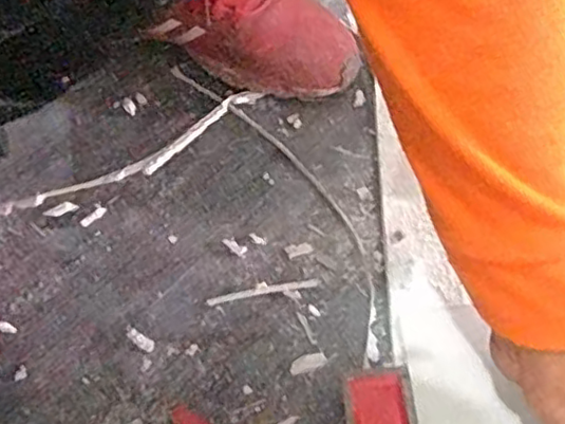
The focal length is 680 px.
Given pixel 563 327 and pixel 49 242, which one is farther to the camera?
pixel 49 242

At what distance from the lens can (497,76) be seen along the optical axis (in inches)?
10.41

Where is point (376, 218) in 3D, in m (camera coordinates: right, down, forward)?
(0.070, 0.005, 0.505)

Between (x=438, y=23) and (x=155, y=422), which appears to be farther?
(x=155, y=422)

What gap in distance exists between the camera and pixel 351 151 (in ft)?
1.775

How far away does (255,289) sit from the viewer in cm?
48.5

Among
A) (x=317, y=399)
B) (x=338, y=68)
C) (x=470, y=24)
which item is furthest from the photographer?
(x=338, y=68)

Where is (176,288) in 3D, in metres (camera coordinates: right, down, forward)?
(-0.075, 0.055, 0.490)

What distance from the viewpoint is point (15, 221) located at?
0.522 meters

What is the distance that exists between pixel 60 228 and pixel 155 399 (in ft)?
0.514

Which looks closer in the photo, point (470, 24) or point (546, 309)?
point (470, 24)

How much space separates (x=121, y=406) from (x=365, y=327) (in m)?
0.170

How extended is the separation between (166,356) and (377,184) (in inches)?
7.88

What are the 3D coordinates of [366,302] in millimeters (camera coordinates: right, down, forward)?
(59, 63, 471)

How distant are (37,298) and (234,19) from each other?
25.9 cm

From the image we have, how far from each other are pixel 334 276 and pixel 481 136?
0.225m

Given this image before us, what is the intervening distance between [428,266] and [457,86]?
0.223 meters

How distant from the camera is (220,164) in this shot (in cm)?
54.6

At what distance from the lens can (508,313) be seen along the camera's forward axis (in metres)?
0.323

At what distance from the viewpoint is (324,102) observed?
0.562m

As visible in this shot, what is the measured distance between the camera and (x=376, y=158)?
0.534 meters

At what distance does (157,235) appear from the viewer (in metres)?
0.515

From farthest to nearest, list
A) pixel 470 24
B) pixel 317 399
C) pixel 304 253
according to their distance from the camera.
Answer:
pixel 304 253 > pixel 317 399 > pixel 470 24
